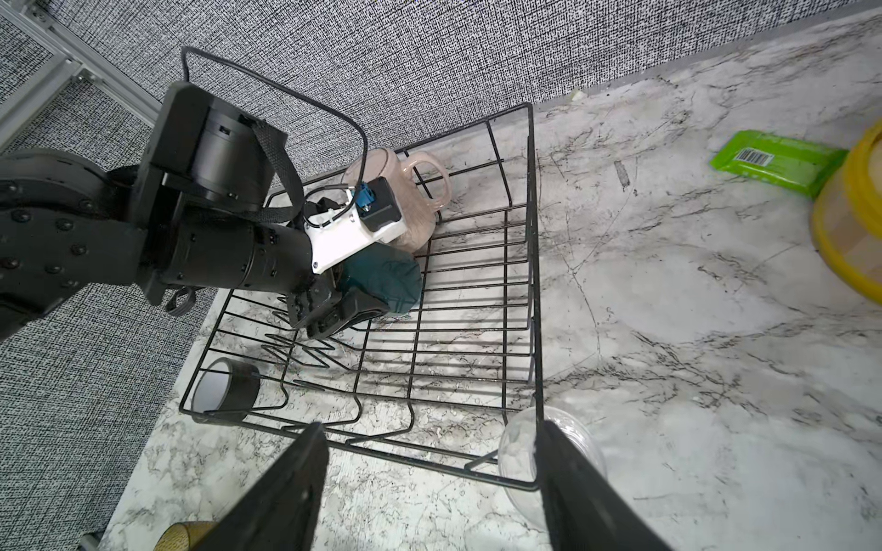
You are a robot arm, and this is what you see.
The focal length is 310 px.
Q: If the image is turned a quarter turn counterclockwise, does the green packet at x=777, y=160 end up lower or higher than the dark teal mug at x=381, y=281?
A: Higher
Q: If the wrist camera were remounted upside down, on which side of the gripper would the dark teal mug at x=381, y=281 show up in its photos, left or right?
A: Right
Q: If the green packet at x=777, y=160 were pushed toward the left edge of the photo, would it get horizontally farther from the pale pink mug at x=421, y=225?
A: No
